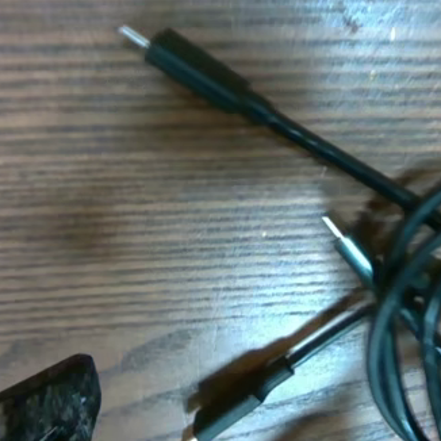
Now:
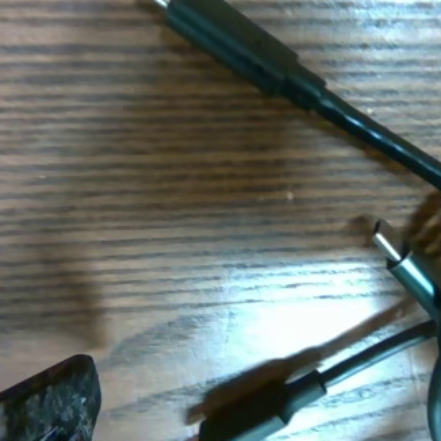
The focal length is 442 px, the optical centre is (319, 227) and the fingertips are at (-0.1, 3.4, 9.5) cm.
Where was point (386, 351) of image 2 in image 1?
[339, 332]
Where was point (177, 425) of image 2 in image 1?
[176, 419]
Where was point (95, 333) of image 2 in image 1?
[110, 342]
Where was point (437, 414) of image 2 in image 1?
[372, 363]
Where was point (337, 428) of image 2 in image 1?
[304, 403]
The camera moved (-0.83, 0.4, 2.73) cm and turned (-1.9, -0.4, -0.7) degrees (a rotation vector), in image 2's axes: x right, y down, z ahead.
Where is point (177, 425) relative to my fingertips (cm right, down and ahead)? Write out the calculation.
Match in image 1: (176, 419)
Lens distortion: small
Corrected for the turn = (176, 419) rotated by (1.9, 0.4, 0.7) degrees = (179, 400)
Parallax in y = 400 - 425 = -25 px
Pixels from centre = 400 - 227 = 173 px
Depth = (focal length * move down - pixels from centre * move ahead) / parallax = (442 * 0.4 - 173 * 2.73) / (-25) = (176.8 - 472.29) / (-25) = -295.49 / (-25) = 11.8 cm
Right of the camera = (x - centre x) * depth / focal length = (177 - 319) * 11.8 / 442 = -3.8 cm
Down from the camera = (y - centre y) * depth / focal length = (425 - 227) * 11.8 / 442 = 5.3 cm
Offset = (right, down, depth) - fingertips = (-3.8, 5.3, 11.8) - (-0.1, 3.4, 9.5) = (-3.7, 1.9, 2.3) cm
Would closing now pinch that exact spot? no
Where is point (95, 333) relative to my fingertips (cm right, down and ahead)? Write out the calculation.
Match in image 1: (110, 342)
Lens distortion: small
Corrected for the turn = (110, 342) rotated by (1.9, 0.4, 0.7) degrees = (114, 324)
Parallax in x = 114 - 95 = 19 px
Pixels from centre = 114 - 319 = -205 px
Depth = (focal length * move right - pixels from centre * move ahead) / parallax = (442 * (-0.83) - (-205) * 2.73) / 19 = (-366.86 - (-559.65)) / 19 = 192.79 / 19 = 10.1 cm
Right of the camera = (x - centre x) * depth / focal length = (95 - 319) * 10.1 / 442 = -5.1 cm
Down from the camera = (y - centre y) * depth / focal length = (333 - 227) * 10.1 / 442 = 2.4 cm
Offset = (right, down, depth) - fingertips = (-5.1, 2.4, 10.1) - (-0.1, 3.4, 9.5) = (-5.0, -1.0, 0.6) cm
Would closing now pinch that exact spot? no
